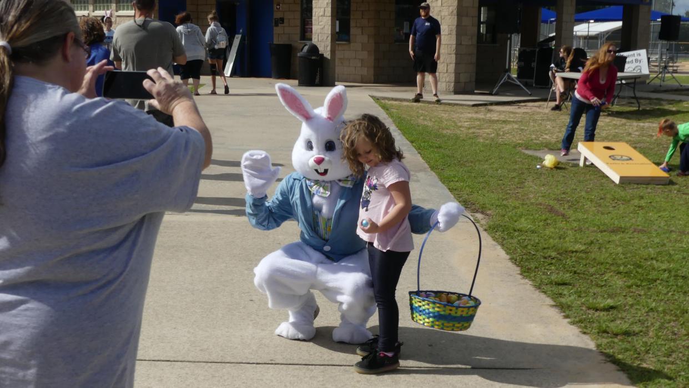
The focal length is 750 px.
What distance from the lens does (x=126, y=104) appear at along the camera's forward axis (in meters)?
1.83

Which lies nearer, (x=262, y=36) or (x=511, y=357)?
(x=511, y=357)

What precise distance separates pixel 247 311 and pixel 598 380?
1.99 metres

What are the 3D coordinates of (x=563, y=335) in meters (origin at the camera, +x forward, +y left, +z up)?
(4.19, -1.22, -0.79)

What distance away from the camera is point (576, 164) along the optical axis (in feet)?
32.4

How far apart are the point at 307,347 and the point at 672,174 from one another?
272 inches

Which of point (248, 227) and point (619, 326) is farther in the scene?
point (248, 227)

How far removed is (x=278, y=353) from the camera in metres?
3.89

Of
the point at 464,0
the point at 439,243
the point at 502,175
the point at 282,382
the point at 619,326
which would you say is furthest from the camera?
the point at 464,0

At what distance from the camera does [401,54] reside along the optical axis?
2305 cm

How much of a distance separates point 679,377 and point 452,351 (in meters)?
1.12

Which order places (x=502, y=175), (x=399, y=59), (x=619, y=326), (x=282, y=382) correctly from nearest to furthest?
(x=282, y=382) → (x=619, y=326) → (x=502, y=175) → (x=399, y=59)

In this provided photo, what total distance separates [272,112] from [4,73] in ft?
38.8

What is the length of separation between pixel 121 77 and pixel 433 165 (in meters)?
7.21

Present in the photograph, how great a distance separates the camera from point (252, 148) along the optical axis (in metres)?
10.0

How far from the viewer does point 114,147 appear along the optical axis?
5.75 ft

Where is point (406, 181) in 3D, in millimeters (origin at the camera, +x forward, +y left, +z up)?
(3605, -298, 58)

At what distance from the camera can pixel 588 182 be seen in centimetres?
870

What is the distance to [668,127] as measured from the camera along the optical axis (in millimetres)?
8969

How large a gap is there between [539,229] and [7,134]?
5323 millimetres

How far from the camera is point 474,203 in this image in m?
7.40

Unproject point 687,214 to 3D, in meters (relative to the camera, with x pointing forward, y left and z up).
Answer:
(7.18, -3.27, -0.20)

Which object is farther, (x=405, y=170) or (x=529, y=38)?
(x=529, y=38)
